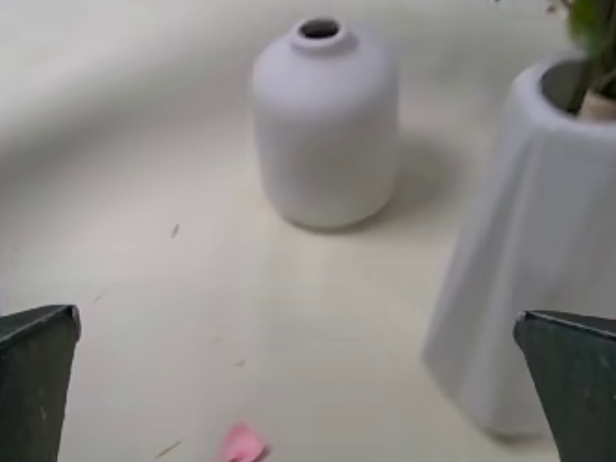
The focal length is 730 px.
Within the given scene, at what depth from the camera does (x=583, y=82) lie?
23.2 centimetres

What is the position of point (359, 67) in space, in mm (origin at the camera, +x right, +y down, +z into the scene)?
(22, -73, 332)

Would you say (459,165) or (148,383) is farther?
(459,165)

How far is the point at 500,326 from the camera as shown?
0.263 meters

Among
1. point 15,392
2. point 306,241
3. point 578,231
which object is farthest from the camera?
point 306,241

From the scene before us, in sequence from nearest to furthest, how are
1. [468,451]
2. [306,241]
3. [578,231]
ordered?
[578,231] < [468,451] < [306,241]

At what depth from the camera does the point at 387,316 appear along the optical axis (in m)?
0.343

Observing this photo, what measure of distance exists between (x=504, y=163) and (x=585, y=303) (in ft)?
0.184

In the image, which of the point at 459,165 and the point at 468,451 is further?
the point at 459,165

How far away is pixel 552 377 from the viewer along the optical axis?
0.099 meters

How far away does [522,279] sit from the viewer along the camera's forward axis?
0.247 metres

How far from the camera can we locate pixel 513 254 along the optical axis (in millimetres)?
244

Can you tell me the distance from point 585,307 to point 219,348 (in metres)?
0.159

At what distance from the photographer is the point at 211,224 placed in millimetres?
389

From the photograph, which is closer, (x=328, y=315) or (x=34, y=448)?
(x=34, y=448)

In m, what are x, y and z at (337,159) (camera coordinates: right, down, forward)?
(0.013, -0.033, 0.345)

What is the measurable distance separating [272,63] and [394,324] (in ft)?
0.434

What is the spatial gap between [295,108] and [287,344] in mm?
107

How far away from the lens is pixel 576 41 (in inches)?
9.03

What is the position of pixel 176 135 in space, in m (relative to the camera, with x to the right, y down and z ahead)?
(-0.080, -0.058, 0.441)

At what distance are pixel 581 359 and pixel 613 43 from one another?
0.502 feet

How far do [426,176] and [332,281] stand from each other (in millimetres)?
89

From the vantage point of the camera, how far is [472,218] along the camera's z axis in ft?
0.850
